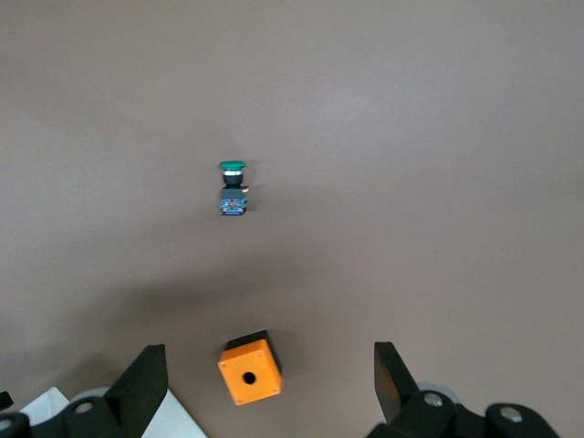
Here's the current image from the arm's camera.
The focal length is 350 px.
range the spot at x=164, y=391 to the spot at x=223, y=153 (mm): 424
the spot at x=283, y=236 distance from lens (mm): 554
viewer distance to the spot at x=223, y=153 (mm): 534
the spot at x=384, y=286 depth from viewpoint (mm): 563
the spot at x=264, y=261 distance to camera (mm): 563
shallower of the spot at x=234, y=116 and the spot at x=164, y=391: spot at x=164, y=391
